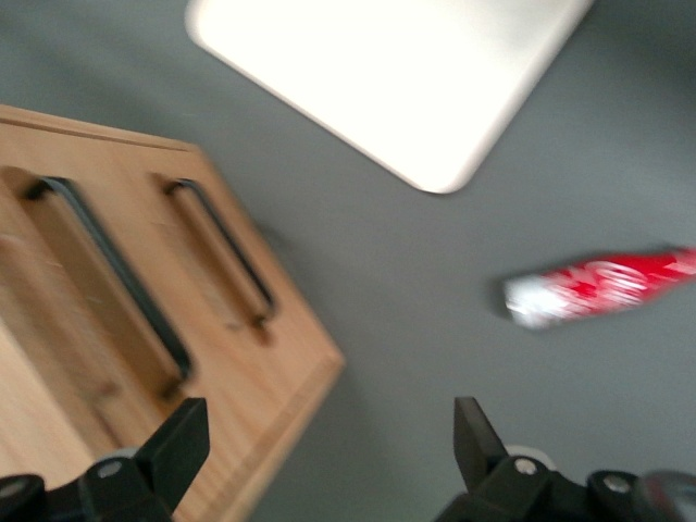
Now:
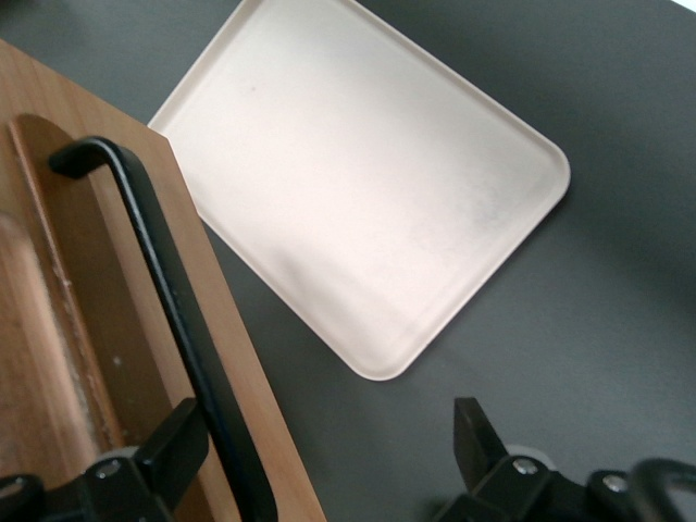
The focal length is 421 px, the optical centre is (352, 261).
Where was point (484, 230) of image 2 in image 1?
[524, 48]
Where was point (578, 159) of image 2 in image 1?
out of view
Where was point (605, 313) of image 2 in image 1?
[632, 103]
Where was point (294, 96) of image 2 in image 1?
out of view
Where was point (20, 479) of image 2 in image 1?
on the gripper
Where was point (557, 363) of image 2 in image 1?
[593, 153]
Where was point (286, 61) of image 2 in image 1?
out of view
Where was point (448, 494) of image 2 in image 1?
[512, 272]
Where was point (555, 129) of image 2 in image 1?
out of view
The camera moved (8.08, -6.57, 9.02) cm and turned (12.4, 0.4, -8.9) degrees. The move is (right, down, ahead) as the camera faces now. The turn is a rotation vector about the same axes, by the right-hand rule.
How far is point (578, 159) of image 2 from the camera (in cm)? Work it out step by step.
In image 1: out of view, so can't triangulate
Estimated depth ≈ 36.3 cm
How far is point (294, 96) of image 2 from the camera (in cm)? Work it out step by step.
In image 1: out of view, so can't triangulate
Estimated depth ≈ 42.6 cm
